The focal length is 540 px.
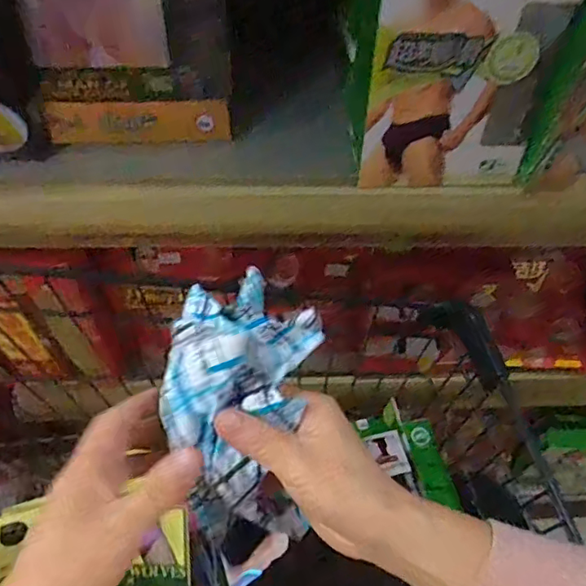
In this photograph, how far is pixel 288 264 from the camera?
0.546 m

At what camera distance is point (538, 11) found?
0.322 metres

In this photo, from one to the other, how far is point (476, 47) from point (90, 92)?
27.7 centimetres

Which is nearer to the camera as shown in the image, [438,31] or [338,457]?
[338,457]

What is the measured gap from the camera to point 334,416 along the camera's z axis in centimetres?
31.9

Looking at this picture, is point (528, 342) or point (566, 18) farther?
point (528, 342)

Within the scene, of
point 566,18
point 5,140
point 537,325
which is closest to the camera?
point 566,18

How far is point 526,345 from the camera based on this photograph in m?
0.654

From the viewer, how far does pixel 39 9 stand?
0.371 m

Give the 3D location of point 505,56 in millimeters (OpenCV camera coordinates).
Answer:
(138, -153, 343)

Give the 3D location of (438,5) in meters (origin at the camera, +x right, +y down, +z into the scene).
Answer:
(0.087, -0.171, 0.317)

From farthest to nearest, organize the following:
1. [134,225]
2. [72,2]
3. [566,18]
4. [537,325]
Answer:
[537,325] > [134,225] > [72,2] > [566,18]

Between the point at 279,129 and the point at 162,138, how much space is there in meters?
0.097

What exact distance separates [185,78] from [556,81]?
0.263 m

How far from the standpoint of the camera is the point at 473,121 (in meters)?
0.378

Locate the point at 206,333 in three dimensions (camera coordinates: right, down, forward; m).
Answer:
(-0.048, 0.023, 0.303)

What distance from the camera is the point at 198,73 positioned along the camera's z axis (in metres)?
0.406

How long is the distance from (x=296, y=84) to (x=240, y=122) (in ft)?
0.191

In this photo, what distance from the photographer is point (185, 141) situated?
1.440ft

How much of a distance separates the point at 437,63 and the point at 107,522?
327mm

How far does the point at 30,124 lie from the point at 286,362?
270 mm

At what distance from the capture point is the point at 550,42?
337 mm

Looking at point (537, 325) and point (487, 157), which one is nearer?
point (487, 157)
